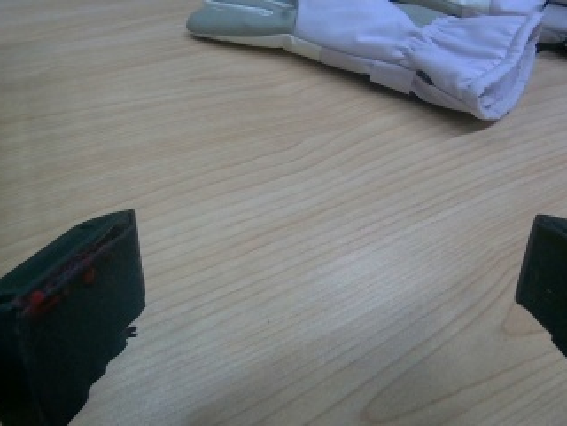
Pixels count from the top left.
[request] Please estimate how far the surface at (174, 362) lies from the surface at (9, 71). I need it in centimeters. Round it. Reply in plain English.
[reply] The estimated distance from the surface at (9, 71) to the surface at (174, 362) is 25 cm.
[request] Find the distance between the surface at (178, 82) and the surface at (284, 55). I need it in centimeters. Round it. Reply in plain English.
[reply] The actual distance between the surface at (178, 82) and the surface at (284, 55) is close to 8 cm.
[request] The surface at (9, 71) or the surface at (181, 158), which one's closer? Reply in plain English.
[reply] The nearer to the camera, of the surface at (181, 158) and the surface at (9, 71), is the surface at (181, 158).
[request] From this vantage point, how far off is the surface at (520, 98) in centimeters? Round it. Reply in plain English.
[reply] In this image, the depth of the surface at (520, 98) is roughly 24 cm.
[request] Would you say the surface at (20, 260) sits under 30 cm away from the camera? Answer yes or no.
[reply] Yes
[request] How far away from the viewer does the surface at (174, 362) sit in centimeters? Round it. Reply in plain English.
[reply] The photo places the surface at (174, 362) at a depth of 12 cm.
